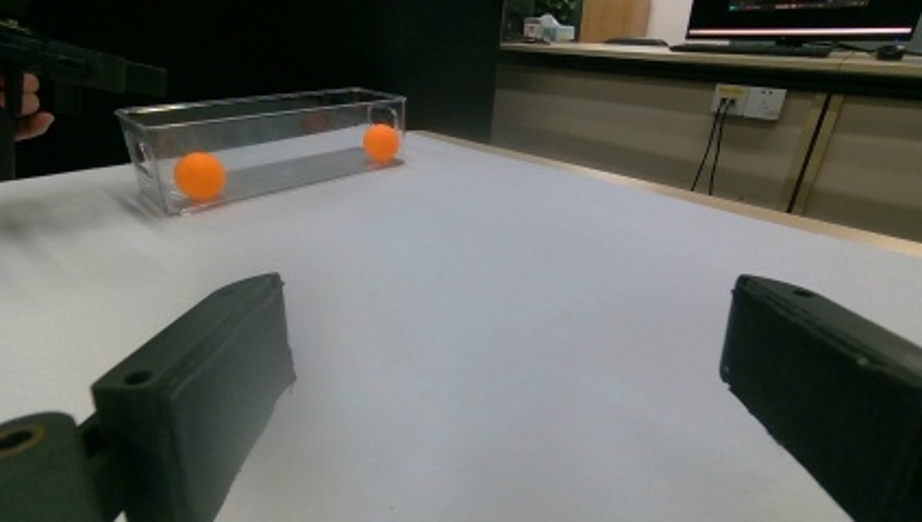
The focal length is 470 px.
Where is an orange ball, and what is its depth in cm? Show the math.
Location: (201, 175)
Edges: (200, 153), (200, 199)
Size in the image = 199 - 153 = 46 px
True size ≈ 3.8 cm
Depth = focal length * true size / size in the image = 470 * 3.8 / 46 = 38.8 cm
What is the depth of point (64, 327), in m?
0.25
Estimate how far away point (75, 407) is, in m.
0.20
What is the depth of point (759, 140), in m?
1.32
